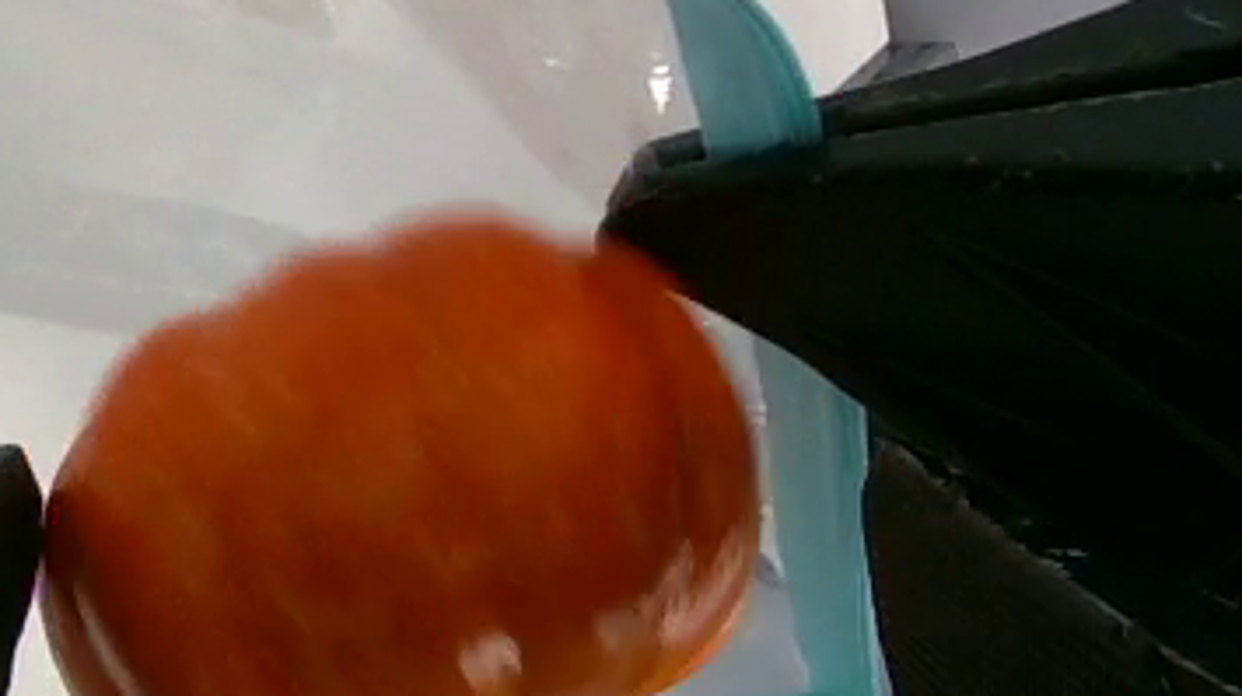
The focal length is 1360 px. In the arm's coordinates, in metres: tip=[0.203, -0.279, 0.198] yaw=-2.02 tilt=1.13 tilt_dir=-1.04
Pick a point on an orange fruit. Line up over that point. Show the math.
Orange fruit: pixel (397, 512)
Where the gripper would land: (439, 459)
Offset right in the image ≈ -0.022 m
Offset up in the image ≈ -0.001 m
Image right, in the arm's axes = (cos(yaw), sin(yaw)) = (cos(-2.02), sin(-2.02)) = (-0.434, -0.901)
Image up, in the arm's axes = (-sin(yaw), cos(yaw)) = (0.901, -0.434)
Move = offset right × image right + offset up × image up = -0.022 × (-0.434, -0.901) + (-0.001) × (0.901, -0.434) = (0.009, 0.020) m
Goal = tip + move = (0.203, -0.279) + (0.009, 0.020) = (0.212, -0.259) m
Length of the move = √(0.009² + 0.020²) = 0.022 m
Lined up to begin with (within 0.02 m)? 0.022 ≥ 0.02, so no
